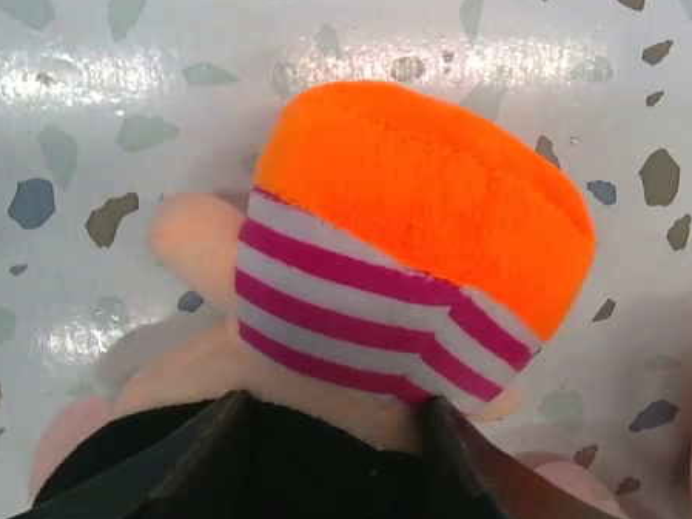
Which one is farther, camera-wise: point (228, 493) or point (671, 225)?
(A) point (671, 225)
(B) point (228, 493)
A
Can you tell if point (70, 257) is closer to the camera than point (281, 379)?
(A) No
(B) Yes
A
Tell me which of point (373, 190) and point (504, 424) is more distant from the lens.
(A) point (373, 190)
(B) point (504, 424)
B
How much is the distance from point (671, 225) to point (281, 379)?
(A) 31.6 centimeters
(B) 14.9 centimeters
(C) 21.7 centimeters
B
Could you estimate how far point (244, 478) is from the camera?
(A) 12.7 centimeters
(B) 25.2 centimeters
A
